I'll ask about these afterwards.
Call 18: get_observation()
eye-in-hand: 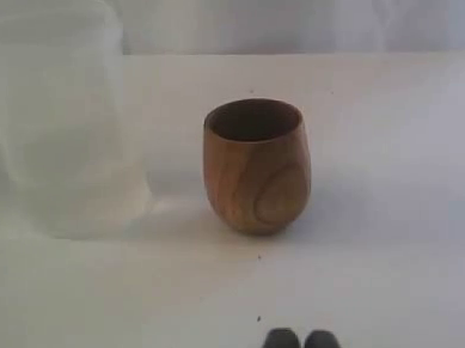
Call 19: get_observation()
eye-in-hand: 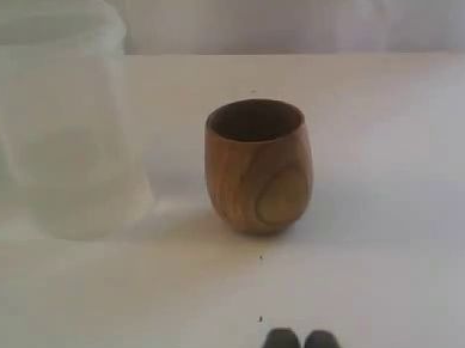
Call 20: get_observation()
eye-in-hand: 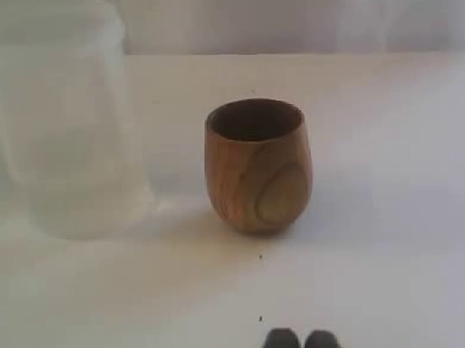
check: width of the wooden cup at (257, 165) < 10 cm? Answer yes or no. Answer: Yes.
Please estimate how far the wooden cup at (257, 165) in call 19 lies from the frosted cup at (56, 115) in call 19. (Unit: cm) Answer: 13.8 cm.
